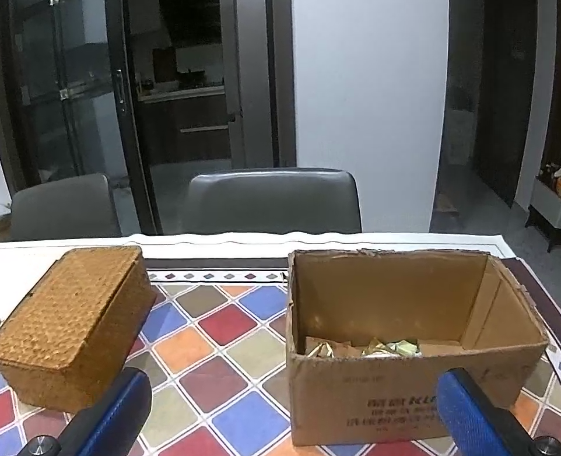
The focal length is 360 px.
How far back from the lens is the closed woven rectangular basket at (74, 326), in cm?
The camera is 36.6 cm from the closed woven rectangular basket at (74, 326).
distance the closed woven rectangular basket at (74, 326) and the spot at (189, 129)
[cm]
approx 320.6 cm
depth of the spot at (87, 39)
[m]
It's 1.315 m away.
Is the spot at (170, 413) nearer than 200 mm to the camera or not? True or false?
False
